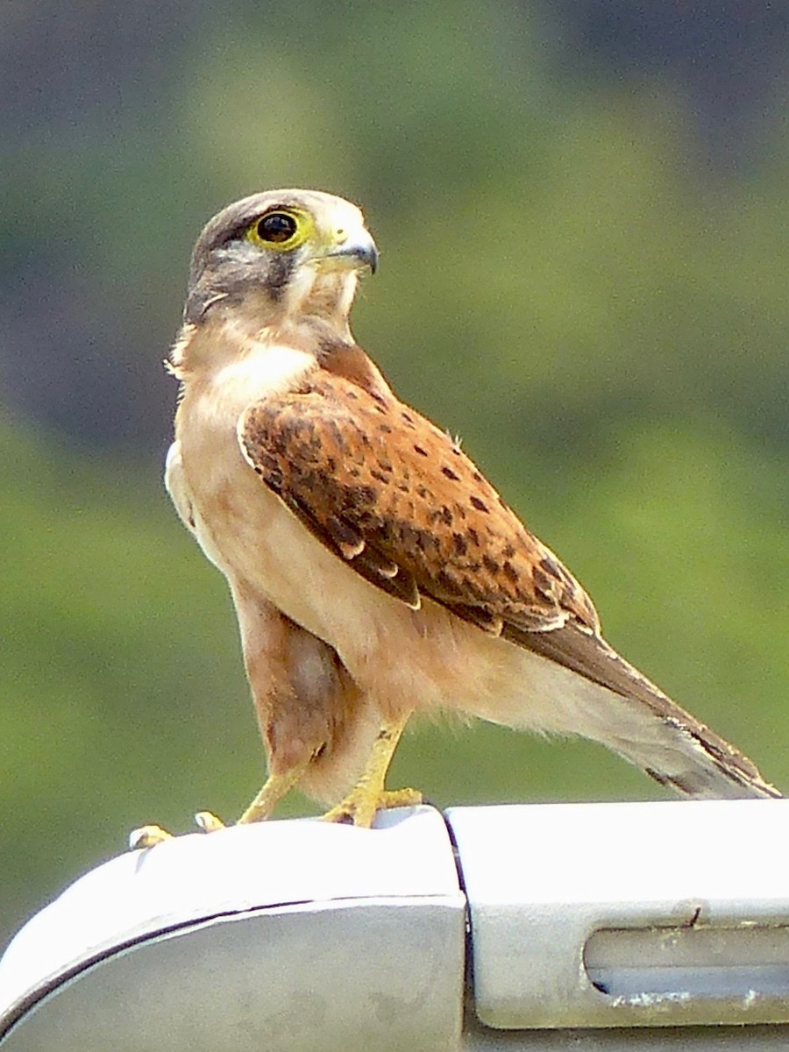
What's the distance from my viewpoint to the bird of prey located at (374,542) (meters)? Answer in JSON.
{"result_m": 0.800}
